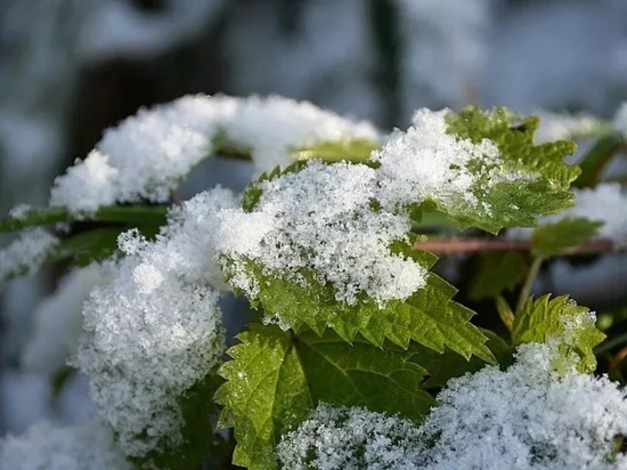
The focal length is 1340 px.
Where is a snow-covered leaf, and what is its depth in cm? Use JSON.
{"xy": [559, 327], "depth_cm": 24.4}
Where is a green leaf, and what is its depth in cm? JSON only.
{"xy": [368, 315], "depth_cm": 24.5}
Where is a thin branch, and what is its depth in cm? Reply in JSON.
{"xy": [510, 246], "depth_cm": 30.6}
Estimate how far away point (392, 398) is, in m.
0.24
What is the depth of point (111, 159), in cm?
31.2
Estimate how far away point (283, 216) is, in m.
0.26
